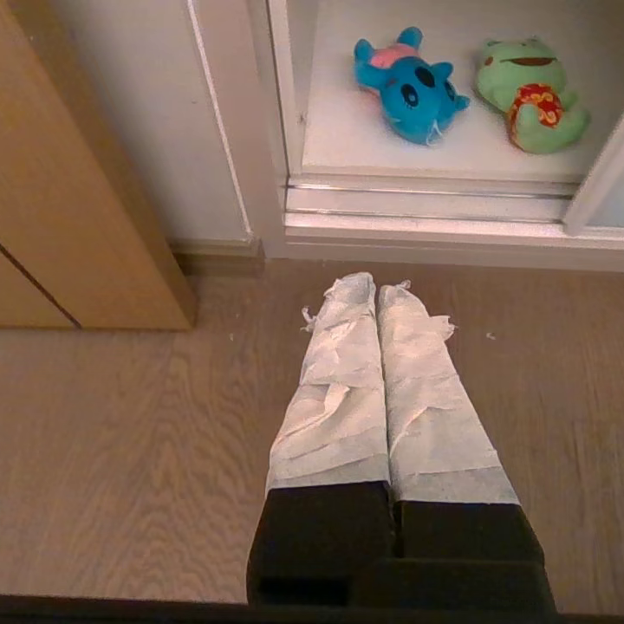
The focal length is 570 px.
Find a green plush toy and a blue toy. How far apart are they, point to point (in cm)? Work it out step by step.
Green plush toy: at (522, 76), depth ≈ 78.7 cm
Blue toy: at (422, 102), depth ≈ 76.9 cm
Gap in the image plane ≈ 15.1 cm
Depth gap = 78.7 - 76.9 = 1.8 cm
Total distance = √(gap in the image plane² + depth gap²) = √(15.1² + 1.8²) = 15.2 cm
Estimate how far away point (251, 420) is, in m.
0.749
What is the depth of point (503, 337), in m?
0.791
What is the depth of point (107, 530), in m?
0.696
